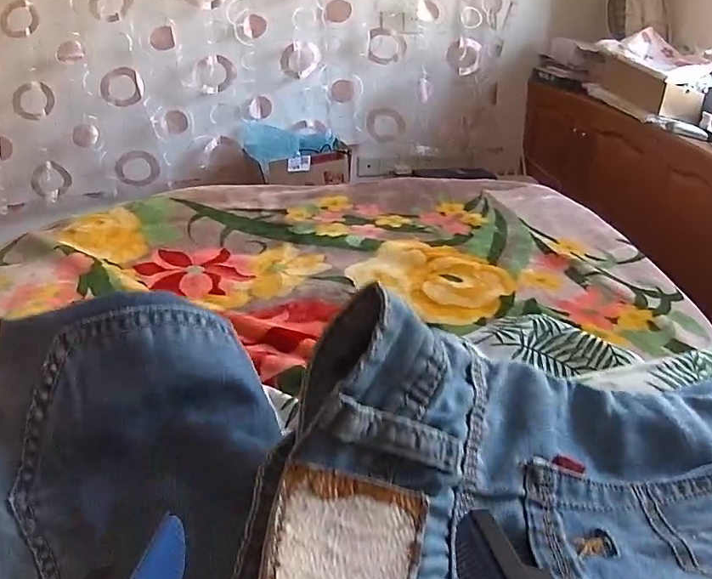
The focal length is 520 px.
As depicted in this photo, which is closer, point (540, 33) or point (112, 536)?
point (112, 536)

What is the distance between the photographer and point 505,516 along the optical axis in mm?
181

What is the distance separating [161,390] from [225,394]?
0.026m

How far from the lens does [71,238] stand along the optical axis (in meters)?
0.953

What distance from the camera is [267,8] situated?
159.9 cm

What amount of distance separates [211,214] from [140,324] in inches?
37.00

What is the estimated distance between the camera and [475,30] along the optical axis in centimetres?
178.5

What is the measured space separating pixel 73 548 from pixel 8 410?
0.068 meters

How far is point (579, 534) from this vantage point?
0.182 meters

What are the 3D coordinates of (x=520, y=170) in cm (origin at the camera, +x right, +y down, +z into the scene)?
(68.4, -51.6, 209.9)

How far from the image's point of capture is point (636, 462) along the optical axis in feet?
0.714

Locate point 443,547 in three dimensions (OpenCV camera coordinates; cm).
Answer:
(3.1, 8.7, 16.3)

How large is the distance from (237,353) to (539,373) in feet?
0.450

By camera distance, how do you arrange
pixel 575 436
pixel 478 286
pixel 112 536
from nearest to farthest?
pixel 112 536 < pixel 575 436 < pixel 478 286

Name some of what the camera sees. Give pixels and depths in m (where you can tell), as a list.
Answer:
- pants (502, 500)
- pocket (672, 551): 0.172 m

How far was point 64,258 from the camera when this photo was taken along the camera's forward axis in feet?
2.902

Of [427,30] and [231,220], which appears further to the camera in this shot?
[427,30]

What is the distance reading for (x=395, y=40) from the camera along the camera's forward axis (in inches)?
68.99
